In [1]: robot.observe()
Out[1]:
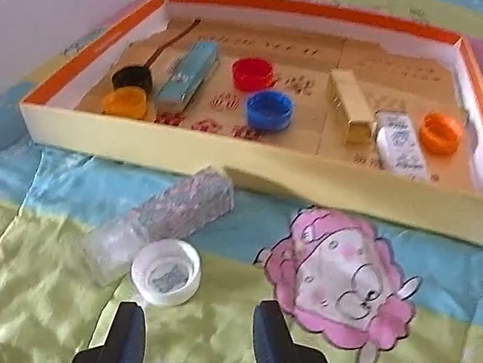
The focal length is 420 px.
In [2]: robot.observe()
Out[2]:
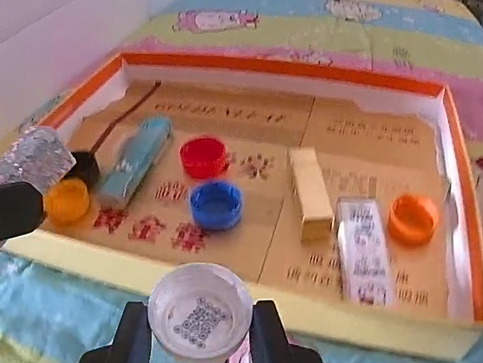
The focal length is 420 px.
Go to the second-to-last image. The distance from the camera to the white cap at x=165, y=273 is 7.6 inches.
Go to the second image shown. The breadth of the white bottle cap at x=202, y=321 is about 1.2 inches.
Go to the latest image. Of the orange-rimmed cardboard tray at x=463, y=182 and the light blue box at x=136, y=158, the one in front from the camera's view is the orange-rimmed cardboard tray.
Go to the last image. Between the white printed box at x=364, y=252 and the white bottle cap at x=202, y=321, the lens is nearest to the white bottle cap.
